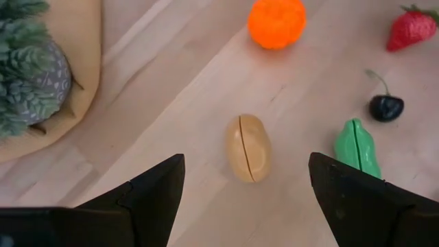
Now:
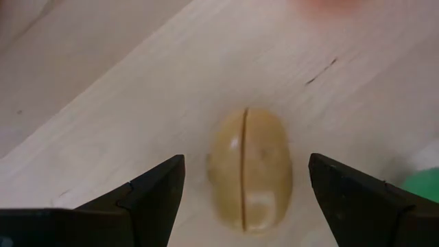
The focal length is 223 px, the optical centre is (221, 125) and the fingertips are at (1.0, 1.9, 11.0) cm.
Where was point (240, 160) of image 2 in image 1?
[241, 140]
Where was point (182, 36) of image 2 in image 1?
[200, 87]
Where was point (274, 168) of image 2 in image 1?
[259, 137]
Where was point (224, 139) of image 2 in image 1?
[231, 133]
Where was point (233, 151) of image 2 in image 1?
[237, 138]
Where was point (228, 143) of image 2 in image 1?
[234, 135]
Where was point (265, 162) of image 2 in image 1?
[253, 135]
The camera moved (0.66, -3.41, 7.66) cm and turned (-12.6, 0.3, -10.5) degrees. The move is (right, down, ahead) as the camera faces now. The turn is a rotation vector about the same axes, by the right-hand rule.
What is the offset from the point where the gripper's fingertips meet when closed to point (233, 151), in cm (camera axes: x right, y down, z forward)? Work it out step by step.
Match in image 1: (237, 138)
Lens distortion: small
Corrected for the turn = (237, 138) rotated by (12.6, -0.3, 10.5) degrees = (238, 92)
Shift in y = 92 - 151 = -59 px
Pixels from centre = 92 - 125 = -33 px
Depth = (focal length · move down - pixels from centre · move ahead) / shift = (223 · (-3.41) - (-33) · 7.66) / (-59) = (-760.43 - (-252.78)) / (-59) = -507.65 / (-59) = 8.6 cm
Right of the camera = (x - centre x) · depth / focal length = (233 - 221) · 8.6 / 223 = 0.5 cm
Down from the camera = (y - centre y) · depth / focal length = (151 - 125) · 8.6 / 223 = 1.0 cm
From the fingertips = (right, down, depth) - fingertips = (0.5, 1.0, 8.6) - (1.0, 1.9, 11.0) = (-0.5, -0.9, -2.4) cm
Between the fingers? maybe
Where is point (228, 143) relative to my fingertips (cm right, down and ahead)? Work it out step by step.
Match in image 1: (234, 135)
Lens distortion: small
Corrected for the turn = (234, 135) rotated by (12.6, -0.3, 10.5) degrees = (235, 88)
Shift in y = 88 - 143 = -55 px
Pixels from centre = 88 - 125 = -37 px
Depth = (focal length · move down - pixels from centre · move ahead) / shift = (223 · (-3.41) - (-37) · 7.66) / (-55) = (-760.43 - (-283.42)) / (-55) = -477.01 / (-55) = 8.7 cm
Right of the camera = (x - centre x) · depth / focal length = (228 - 221) · 8.7 / 223 = 0.3 cm
Down from the camera = (y - centre y) · depth / focal length = (143 - 125) · 8.7 / 223 = 0.7 cm
From the fingertips = (right, down, depth) - fingertips = (0.3, 0.7, 8.7) - (1.0, 1.9, 11.0) = (-0.7, -1.2, -2.3) cm
Between the fingers? no
